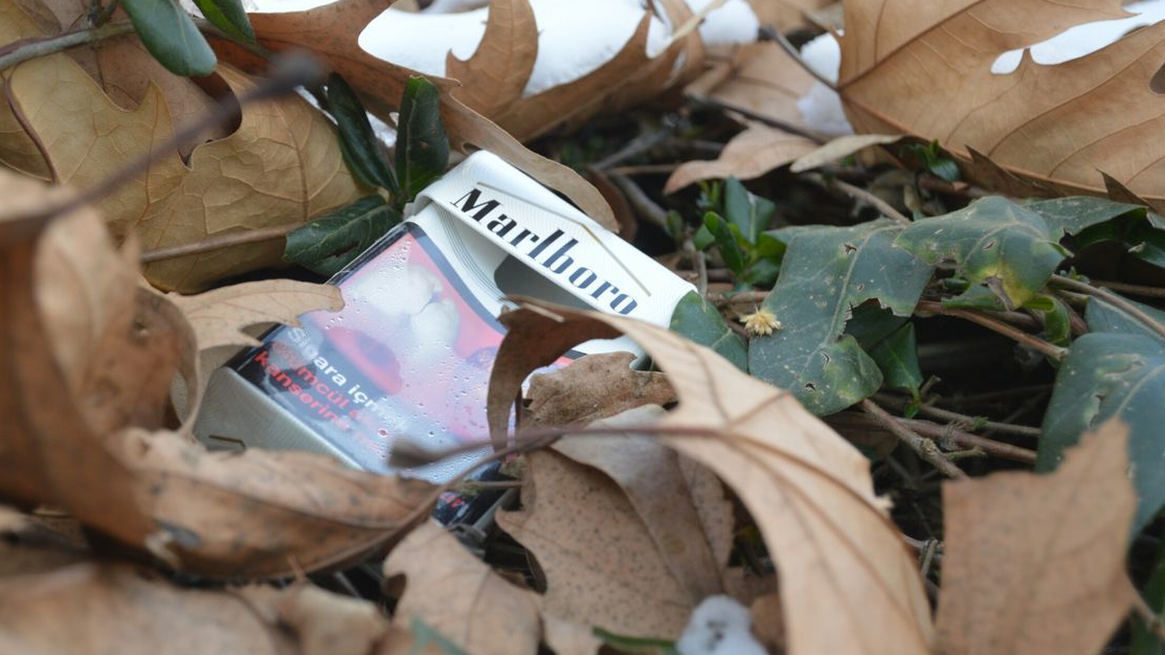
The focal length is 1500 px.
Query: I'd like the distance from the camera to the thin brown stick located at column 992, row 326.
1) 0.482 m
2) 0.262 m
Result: 2
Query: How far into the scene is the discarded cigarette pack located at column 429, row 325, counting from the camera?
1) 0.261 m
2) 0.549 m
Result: 1
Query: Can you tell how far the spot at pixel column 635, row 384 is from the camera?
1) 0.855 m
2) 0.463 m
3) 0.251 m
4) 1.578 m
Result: 3
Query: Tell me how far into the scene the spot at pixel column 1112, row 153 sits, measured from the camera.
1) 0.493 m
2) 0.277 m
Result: 2
